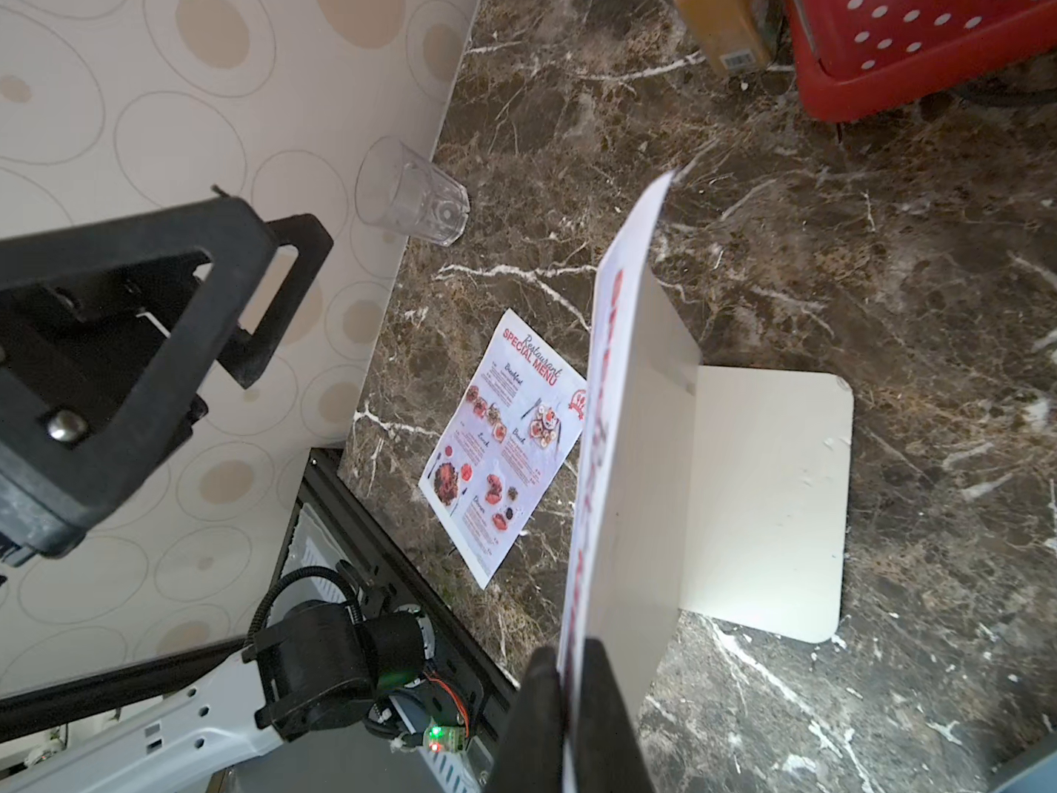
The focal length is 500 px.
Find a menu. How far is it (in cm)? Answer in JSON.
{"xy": [516, 426], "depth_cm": 46.0}
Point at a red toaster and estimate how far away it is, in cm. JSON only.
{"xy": [911, 18], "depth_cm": 23.9}
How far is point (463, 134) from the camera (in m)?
0.559
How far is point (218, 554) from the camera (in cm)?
65.1
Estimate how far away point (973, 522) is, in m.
0.257
